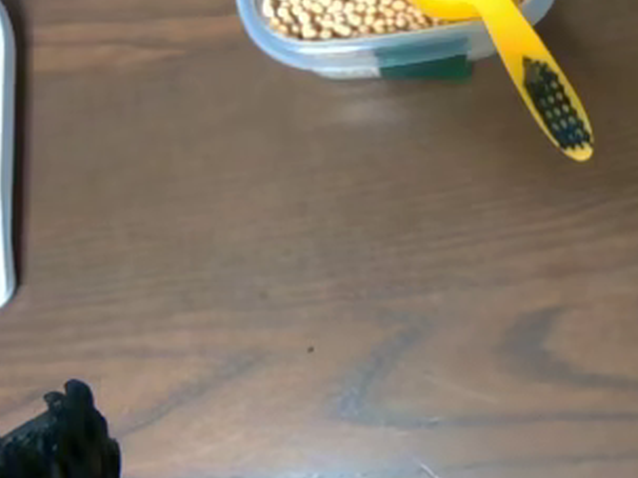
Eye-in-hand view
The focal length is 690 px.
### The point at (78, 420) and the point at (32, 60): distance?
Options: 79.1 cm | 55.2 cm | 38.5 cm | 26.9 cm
38.5 cm

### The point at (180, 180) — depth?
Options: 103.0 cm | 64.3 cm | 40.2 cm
40.2 cm

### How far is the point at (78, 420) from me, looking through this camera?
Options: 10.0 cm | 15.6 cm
10.0 cm

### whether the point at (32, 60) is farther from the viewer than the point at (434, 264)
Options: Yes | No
Yes

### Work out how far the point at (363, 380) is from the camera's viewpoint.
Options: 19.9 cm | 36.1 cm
36.1 cm

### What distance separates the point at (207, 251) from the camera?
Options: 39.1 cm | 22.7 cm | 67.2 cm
39.1 cm

